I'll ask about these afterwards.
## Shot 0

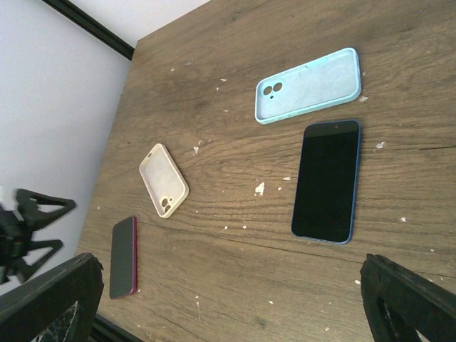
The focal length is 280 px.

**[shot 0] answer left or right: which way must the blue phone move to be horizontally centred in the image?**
left

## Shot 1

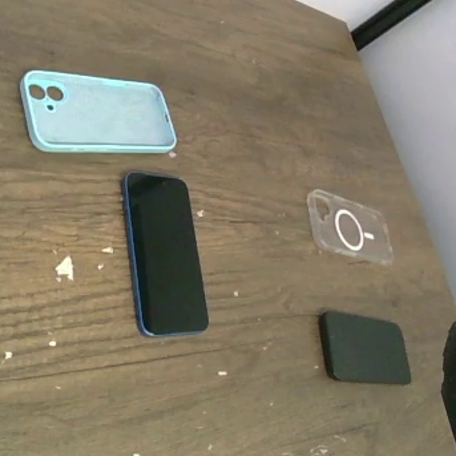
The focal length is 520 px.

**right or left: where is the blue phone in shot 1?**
left

